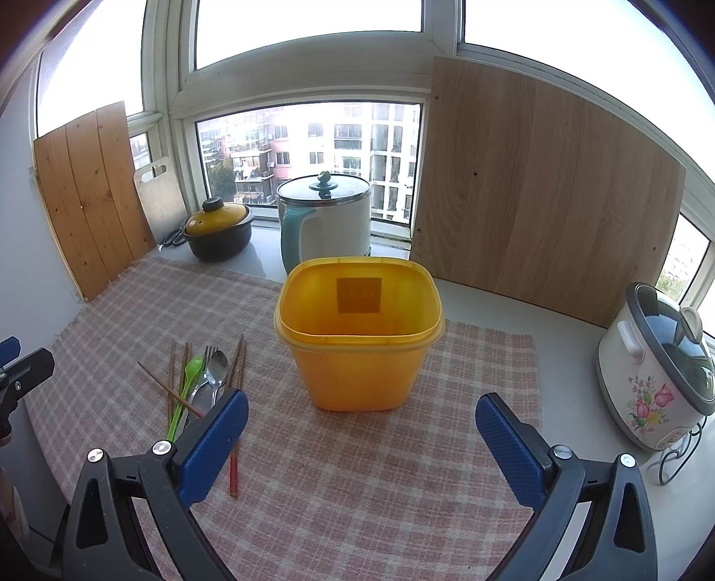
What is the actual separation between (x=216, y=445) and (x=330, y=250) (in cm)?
40.3

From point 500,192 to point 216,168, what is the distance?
2.477 feet

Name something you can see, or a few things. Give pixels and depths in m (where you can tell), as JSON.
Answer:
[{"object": "utensils", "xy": [200, 380], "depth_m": 0.323}, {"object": "yellow tub", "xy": [360, 349], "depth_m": 0.205}, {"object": "floral rice cooker", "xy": [657, 371]}]

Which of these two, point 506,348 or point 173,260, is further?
point 173,260

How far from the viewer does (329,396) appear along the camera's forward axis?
27.6cm

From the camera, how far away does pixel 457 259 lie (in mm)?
476

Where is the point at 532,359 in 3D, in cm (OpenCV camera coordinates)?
(26.2, 7.3, 35.5)

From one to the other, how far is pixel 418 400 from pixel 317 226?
0.29 m

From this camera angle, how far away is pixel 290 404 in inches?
12.24

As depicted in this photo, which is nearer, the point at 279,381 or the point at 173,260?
the point at 279,381

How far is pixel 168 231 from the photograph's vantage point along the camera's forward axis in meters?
0.64

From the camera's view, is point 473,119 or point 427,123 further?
point 427,123

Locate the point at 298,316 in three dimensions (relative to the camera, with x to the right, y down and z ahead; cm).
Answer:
(-6.3, 0.6, 27.8)

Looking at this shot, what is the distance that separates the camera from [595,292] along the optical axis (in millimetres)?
394

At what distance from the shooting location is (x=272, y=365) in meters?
0.35

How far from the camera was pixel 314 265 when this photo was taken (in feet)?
0.92

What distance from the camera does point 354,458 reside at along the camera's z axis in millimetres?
265

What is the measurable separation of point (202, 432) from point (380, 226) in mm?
605
